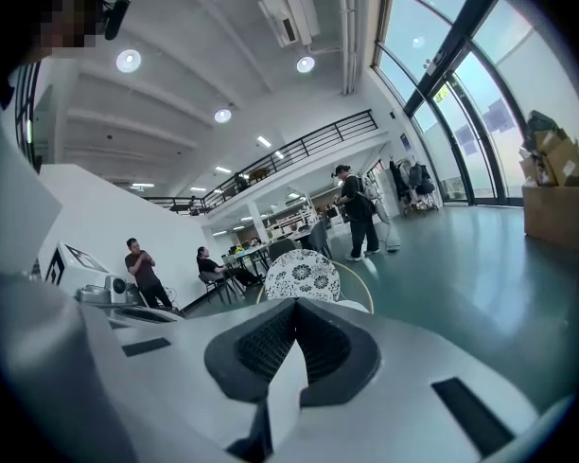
1. Tell me how far into the scene the surface at x=291, y=158 sits, measured from the camera.
(A) 2.34 m (B) 4.24 m
(B)
2. In this picture, how far from the camera is the surface at x=394, y=169?
(A) 5.53 m (B) 2.82 m
(B)
3. How far does the surface at x=234, y=242 lie from the point of view of this shot?
(A) 5.93 m (B) 2.86 m (C) 1.38 m (D) 0.66 m
(A)
4. Give an estimate of the distance between the surface at x=234, y=242 and the surface at x=420, y=160.
(A) 3.41 m (B) 6.80 m (C) 4.81 m
(B)
5. which one closer to camera, the surface at x=306, y=176 or the surface at x=333, y=211?
(A) the surface at x=306, y=176 (B) the surface at x=333, y=211
(A)
